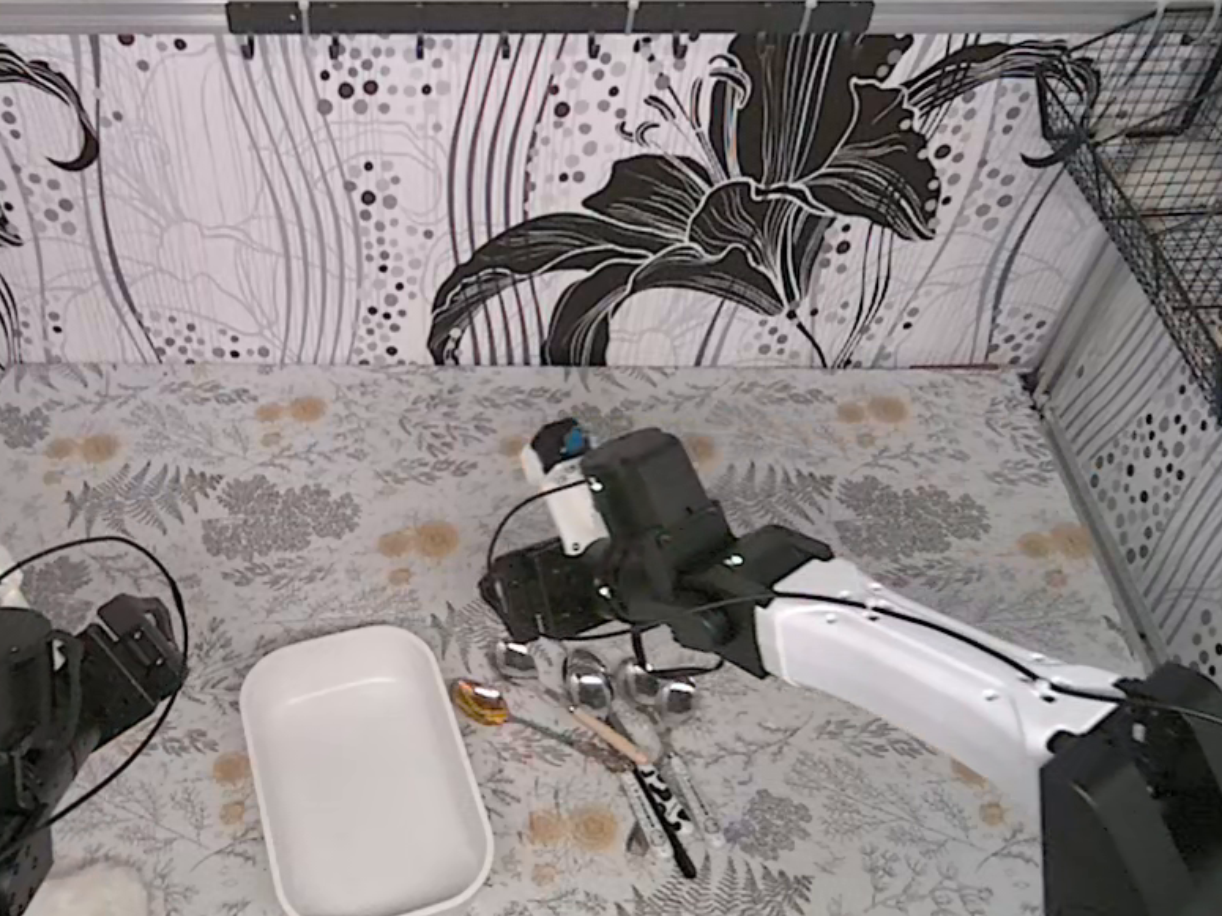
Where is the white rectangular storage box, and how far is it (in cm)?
(369, 782), 94.0 cm
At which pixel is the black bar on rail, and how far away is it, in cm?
(245, 18), 92.4 cm
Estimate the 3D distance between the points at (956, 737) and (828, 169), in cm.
70.3
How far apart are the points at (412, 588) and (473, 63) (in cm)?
47.2
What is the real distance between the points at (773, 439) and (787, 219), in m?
0.220
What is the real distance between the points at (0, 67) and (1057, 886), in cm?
97.2
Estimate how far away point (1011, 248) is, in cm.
116.3
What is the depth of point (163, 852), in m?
0.913
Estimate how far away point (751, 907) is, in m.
0.882
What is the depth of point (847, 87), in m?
1.031
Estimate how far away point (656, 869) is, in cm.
89.7
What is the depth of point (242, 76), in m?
1.013
